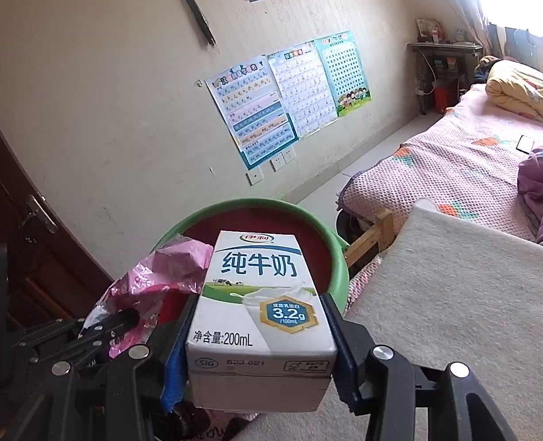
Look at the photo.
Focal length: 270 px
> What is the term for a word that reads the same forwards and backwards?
A palindrome
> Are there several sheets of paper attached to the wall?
Yes, several printed sheets are attached to the wall.
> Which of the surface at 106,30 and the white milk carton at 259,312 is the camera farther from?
The surface at 106,30
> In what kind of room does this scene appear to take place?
A bedroom
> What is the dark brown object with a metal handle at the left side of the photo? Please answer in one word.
Door
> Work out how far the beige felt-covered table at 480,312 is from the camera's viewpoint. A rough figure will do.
Around 181 mm
